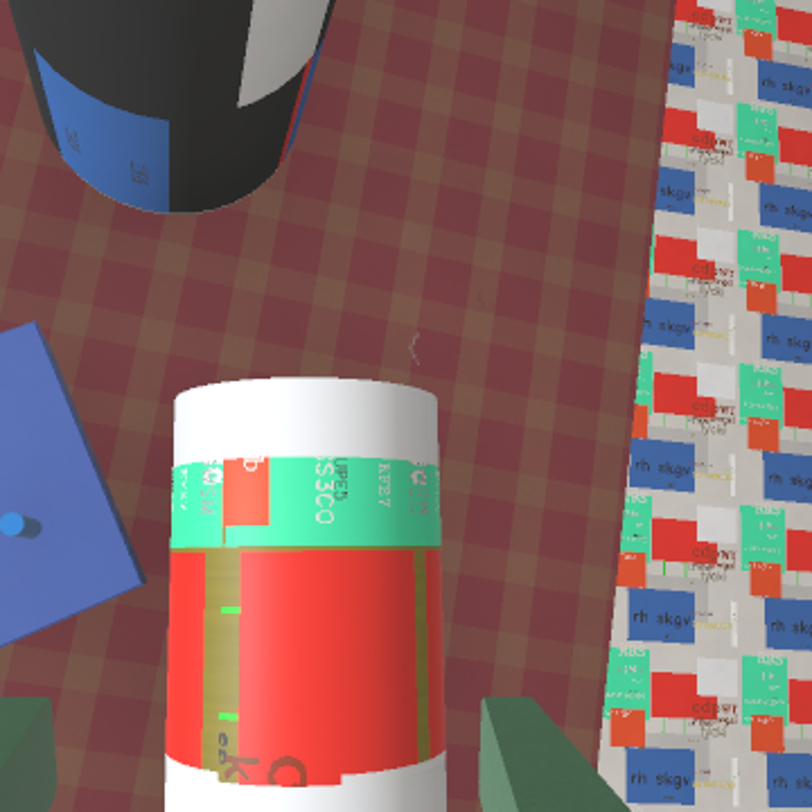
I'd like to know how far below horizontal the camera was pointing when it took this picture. Roughly 72°
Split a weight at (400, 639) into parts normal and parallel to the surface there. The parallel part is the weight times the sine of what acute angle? Roughly 30°
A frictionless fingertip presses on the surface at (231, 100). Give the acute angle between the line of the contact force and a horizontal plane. Roughly 0°
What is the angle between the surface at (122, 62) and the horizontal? Roughly 90°
